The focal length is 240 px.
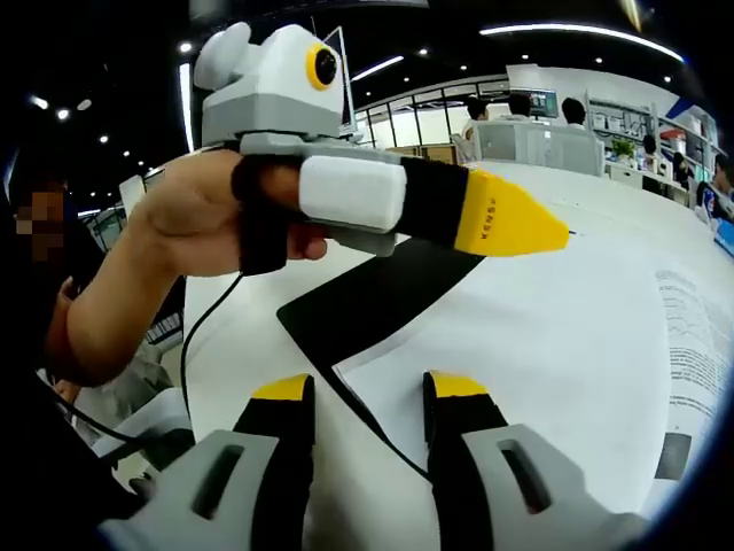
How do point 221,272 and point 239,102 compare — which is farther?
point 221,272

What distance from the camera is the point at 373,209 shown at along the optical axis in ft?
0.238

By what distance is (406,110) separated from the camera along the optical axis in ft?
16.522

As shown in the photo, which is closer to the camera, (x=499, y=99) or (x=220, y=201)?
(x=220, y=201)

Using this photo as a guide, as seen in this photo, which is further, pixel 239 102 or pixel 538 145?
pixel 538 145

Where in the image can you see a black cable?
(198, 321)

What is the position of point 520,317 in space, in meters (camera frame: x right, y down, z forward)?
(0.104, 0.031, 0.140)

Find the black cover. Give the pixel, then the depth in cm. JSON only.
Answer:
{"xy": [377, 294], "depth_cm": 20.5}

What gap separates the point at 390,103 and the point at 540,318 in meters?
6.602

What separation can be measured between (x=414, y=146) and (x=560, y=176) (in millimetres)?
5402

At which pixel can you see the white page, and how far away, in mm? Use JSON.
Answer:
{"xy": [549, 346], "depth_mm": 111}

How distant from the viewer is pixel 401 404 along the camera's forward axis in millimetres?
108

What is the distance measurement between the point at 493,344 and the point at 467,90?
20.403 feet

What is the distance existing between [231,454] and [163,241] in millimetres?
111

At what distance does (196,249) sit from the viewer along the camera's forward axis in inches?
4.20

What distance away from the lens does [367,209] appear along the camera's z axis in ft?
0.238

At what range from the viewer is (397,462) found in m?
0.084

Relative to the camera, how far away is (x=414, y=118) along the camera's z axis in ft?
16.566

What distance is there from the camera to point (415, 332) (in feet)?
0.509

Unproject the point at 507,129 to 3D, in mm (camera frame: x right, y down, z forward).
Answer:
(810, -832, 1049)
